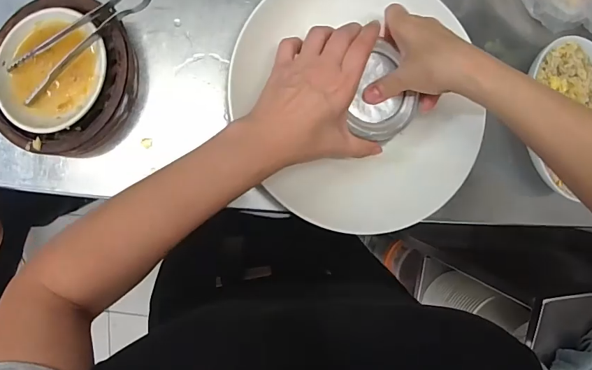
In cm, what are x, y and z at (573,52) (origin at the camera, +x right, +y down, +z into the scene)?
(34.4, -16.1, 43.3)

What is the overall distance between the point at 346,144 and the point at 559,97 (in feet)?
0.58

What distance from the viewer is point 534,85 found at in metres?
0.25

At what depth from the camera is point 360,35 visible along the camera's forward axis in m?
0.35

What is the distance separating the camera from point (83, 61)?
1.090 feet

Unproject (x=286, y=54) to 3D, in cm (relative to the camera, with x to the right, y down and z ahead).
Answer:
(-0.8, -11.1, 35.5)

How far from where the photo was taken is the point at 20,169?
1.209 feet

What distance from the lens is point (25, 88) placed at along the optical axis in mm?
325

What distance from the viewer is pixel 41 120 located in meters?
0.33

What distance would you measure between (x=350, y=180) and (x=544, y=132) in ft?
0.63

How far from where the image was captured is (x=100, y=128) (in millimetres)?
329

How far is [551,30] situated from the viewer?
0.46m

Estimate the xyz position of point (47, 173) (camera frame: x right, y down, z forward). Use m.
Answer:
(-0.244, -0.010, 0.373)

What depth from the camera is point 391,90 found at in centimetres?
35.6
